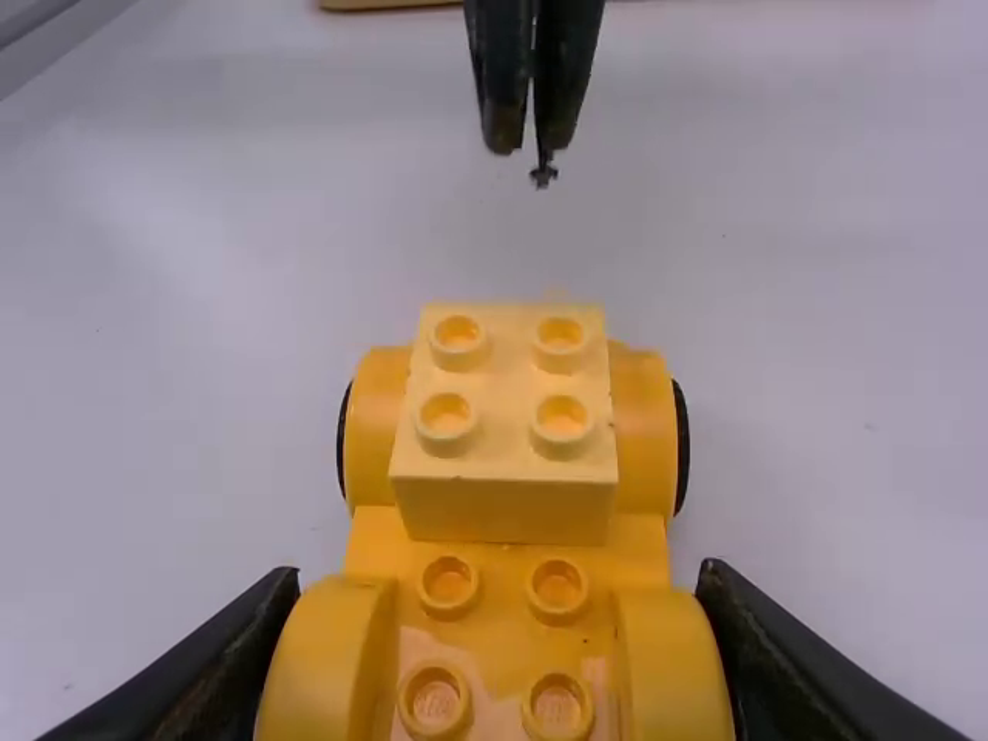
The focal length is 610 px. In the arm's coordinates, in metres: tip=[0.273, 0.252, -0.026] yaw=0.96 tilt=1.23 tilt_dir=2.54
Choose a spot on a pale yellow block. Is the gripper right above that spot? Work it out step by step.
Pale yellow block: at (502, 500)
Spot straight below the gripper: (500, 599)
Error right in the picture ≈ 0.001 m
Error up in the picture ≈ 0.007 m
Picture right, in the arm's axes = (cos(yaw), sin(yaw)) = (cos(0.96), sin(0.96)) = (0.574, 0.819)
Picture up, in the arm's axes = (-sin(yaw), cos(yaw)) = (-0.819, 0.574)
Move = error right × picture right + error up × picture up = 0.001 × (0.574, 0.819) + 0.007 × (-0.819, 0.574) = (-0.005, 0.005) m
Target = tip + move = (0.273, 0.252) + (-0.005, 0.005) = (0.268, 0.257) m
Length of the move = √((-0.005)² + 0.005²) = 0.007 m
Lined up (within 0.02 m)? 0.007 < 0.02, so yes
